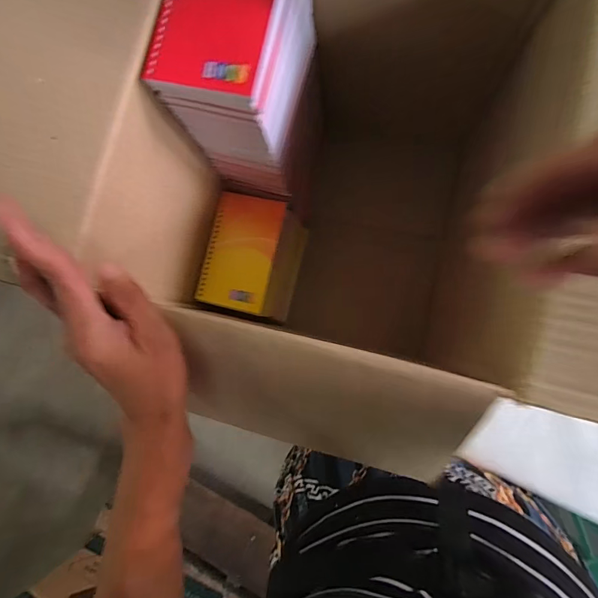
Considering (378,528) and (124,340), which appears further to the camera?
(378,528)

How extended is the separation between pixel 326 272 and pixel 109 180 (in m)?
0.322

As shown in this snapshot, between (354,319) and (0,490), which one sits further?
(0,490)

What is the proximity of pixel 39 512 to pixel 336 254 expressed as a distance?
180.6 centimetres

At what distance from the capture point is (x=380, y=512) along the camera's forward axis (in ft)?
1.114

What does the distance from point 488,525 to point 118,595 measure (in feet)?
0.963

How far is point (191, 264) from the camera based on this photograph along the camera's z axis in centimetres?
42.2

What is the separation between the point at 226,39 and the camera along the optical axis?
10.05 inches

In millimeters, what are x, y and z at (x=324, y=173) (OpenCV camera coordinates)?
(35, -174, 514)

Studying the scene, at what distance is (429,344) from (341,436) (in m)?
0.234

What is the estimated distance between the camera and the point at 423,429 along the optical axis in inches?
10.10

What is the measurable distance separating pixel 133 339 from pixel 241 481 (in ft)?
4.126

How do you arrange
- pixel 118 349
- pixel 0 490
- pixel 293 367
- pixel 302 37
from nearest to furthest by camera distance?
pixel 118 349 → pixel 293 367 → pixel 302 37 → pixel 0 490

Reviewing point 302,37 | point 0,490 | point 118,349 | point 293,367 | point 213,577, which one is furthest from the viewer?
point 0,490

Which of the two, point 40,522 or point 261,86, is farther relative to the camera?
point 40,522

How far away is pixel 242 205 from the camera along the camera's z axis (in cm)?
43.6

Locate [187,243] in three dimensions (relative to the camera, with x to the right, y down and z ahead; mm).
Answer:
(-119, -60, 399)

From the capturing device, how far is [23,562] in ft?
5.244

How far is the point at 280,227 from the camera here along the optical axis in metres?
0.430

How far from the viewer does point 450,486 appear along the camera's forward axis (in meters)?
0.325

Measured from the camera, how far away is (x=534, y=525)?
34.2 centimetres

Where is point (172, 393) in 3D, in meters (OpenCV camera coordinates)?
(-0.081, 0.060, 0.242)

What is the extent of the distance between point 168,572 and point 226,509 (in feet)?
3.740
